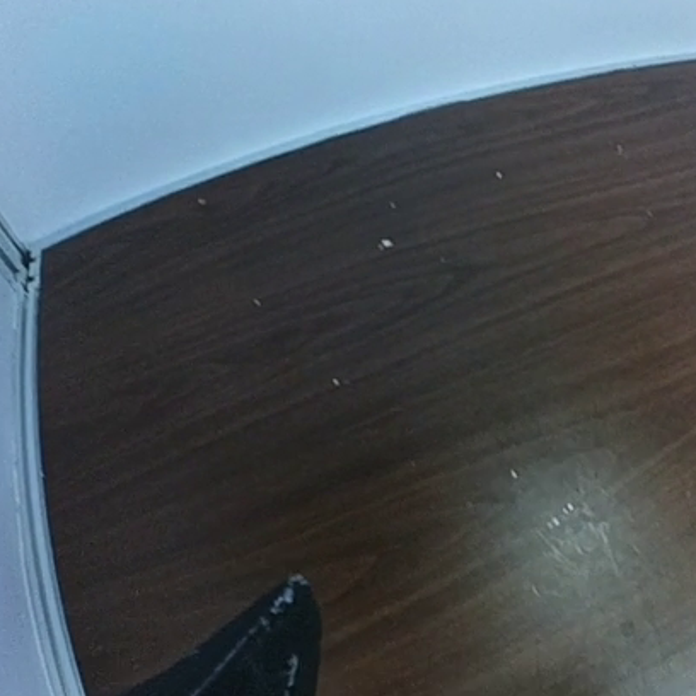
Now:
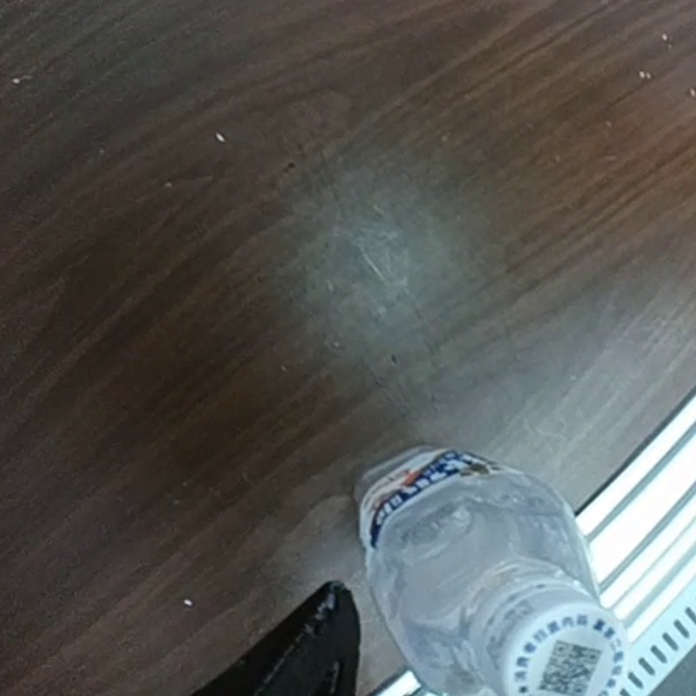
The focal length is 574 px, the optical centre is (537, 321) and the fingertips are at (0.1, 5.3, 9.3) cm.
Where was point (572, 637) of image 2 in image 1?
out of view
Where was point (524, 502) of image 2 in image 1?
out of view
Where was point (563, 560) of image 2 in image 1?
out of view
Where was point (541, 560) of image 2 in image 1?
out of view
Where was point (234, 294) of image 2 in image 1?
[516, 599]
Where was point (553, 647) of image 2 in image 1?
out of view
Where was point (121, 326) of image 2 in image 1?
[419, 605]
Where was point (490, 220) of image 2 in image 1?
out of view
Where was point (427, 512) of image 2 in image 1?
out of view
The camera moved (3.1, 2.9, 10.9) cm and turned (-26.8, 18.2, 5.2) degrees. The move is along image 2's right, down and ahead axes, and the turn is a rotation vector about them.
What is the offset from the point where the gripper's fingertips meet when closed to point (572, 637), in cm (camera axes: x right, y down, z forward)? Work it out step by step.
In image 1: out of view, so can't triangulate
Estimated depth ≈ 10.2 cm
Right of the camera ≈ 0.7 cm
Down from the camera ≈ 6.2 cm
Offset = (right, down, depth) − fingertips = (0.7, 6.2, 10.2) − (0.1, 5.3, 9.3) = (0.6, 0.9, 0.9) cm
Would closing now pinch that exact spot? maybe
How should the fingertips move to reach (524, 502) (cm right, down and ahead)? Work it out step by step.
In image 1: out of view, so can't triangulate
Estimated depth ≈ 15.1 cm
Right of the camera = (x − centre x) × depth / focal length = (524 − 537) × 15.1 / 574 = -0.3 cm
Down from the camera = (y − centre y) × depth / focal length = (502 − 321) × 15.1 / 574 = 4.8 cm
Offset = (right, down, depth) − fingertips = (-0.3, 4.8, 15.1) − (0.1, 5.3, 9.3) = (-0.4, -0.5, 5.8) cm
Would closing now pinch that exact spot? no
